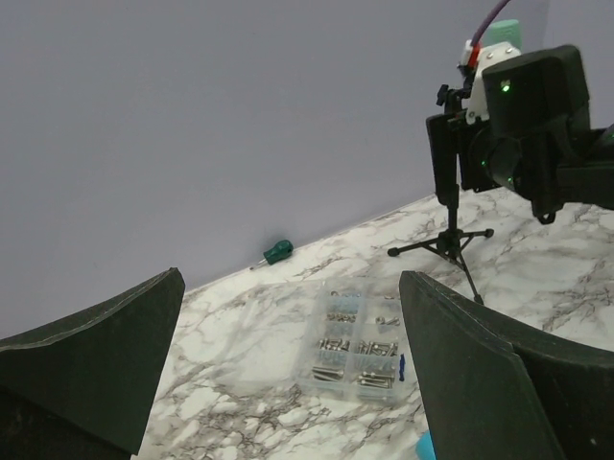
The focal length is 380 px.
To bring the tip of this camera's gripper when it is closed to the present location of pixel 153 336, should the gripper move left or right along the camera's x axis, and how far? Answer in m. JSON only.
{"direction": "left", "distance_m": 0.045}

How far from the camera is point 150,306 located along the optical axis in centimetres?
12.0

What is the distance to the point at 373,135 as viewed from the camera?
0.738m

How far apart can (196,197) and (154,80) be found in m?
0.201

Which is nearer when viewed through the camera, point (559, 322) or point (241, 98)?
point (559, 322)

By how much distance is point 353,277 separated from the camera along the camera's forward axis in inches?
26.82

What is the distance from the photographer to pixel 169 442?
491 millimetres

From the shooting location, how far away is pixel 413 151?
31.11 inches

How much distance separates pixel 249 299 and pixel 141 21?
0.466 meters

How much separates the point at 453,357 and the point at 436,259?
2.004 ft

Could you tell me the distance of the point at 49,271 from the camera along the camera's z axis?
0.631 metres

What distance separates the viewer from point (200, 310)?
27.26 inches

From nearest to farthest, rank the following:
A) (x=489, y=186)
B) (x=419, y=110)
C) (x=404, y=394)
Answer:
(x=489, y=186) < (x=404, y=394) < (x=419, y=110)

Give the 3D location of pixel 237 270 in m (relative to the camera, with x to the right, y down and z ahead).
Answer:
(-0.147, 0.074, 0.767)

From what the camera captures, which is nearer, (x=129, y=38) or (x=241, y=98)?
(x=129, y=38)

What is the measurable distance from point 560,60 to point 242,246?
0.591 meters

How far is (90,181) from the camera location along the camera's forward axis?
1.937 ft

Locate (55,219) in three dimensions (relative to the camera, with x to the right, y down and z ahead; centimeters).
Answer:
(-40.8, -2.4, 59.6)

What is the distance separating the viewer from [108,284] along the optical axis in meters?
0.681

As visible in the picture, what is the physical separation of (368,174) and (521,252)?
31.8cm

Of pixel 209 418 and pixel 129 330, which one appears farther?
pixel 209 418

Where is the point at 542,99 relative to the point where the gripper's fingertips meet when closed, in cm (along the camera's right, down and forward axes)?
(18.7, -12.4, 13.9)

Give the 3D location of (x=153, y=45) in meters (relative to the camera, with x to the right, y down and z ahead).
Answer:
(-0.225, -0.272, 0.535)

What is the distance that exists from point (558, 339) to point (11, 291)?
0.779 metres

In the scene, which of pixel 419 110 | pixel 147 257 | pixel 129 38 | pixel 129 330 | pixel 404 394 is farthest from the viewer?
pixel 419 110

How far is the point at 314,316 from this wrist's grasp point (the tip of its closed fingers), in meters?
0.482

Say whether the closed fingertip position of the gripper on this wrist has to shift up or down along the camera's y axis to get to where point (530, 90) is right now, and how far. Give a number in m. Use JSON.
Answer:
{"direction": "up", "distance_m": 0.132}
